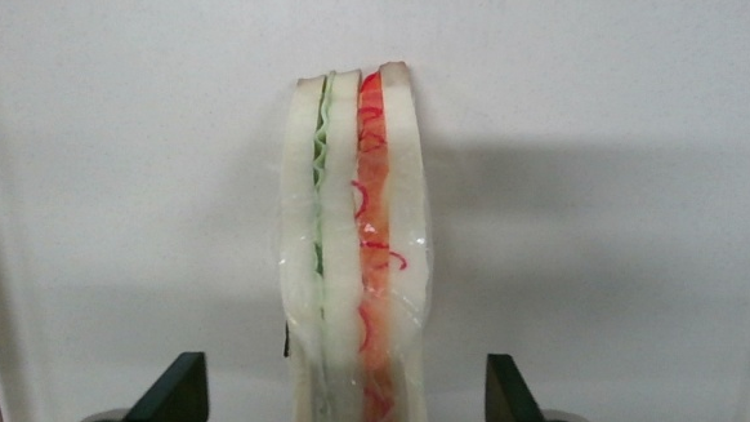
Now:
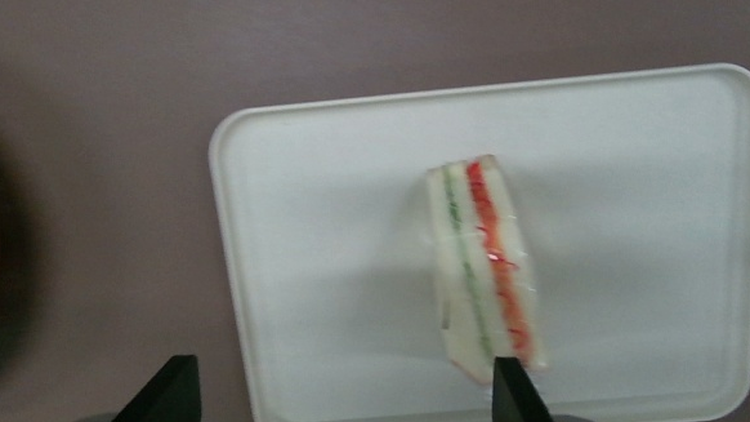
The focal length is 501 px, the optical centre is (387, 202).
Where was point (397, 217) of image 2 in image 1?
[244, 155]
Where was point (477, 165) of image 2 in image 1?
[377, 79]
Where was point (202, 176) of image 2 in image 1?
out of view
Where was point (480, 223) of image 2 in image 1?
[359, 177]
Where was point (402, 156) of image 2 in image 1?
[256, 52]
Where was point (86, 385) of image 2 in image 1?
out of view
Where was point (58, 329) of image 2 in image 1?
out of view
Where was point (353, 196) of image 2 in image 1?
[172, 112]
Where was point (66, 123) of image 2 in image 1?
out of view
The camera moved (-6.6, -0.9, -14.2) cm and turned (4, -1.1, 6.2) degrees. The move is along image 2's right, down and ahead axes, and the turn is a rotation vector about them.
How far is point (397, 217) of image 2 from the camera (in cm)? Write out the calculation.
In image 1: (244, 155)
Lens distortion: small
Without the rotation = (244, 155) rotated by (-4, 1.1, -6.2) degrees = (252, 205)
Disparity in x = 252 − 397 = -145 px
Pixels from centre = 252 − 387 = -135 px
Depth = (focal length × move right − pixels from centre × move ahead) / disparity = (501 × (-6.6) − (-135) × (-14.2)) / (-145) = (-3306.6 − 1917) / (-145) = -5223.6 / (-145) = 36.0 cm
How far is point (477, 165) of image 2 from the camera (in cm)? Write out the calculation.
In image 1: (377, 79)
Lens distortion: small
Without the rotation = (377, 79) rotated by (-4, 1.1, -6.2) degrees = (376, 117)
Disparity in x = 376 − 477 = -101 px
Pixels from centre = 376 − 387 = -11 px
Depth = (focal length × move right − pixels from centre × move ahead) / disparity = (501 × (-6.6) − (-11) × (-14.2)) / (-101) = (-3306.6 − 156.2) / (-101) = -3462.8 / (-101) = 34.3 cm
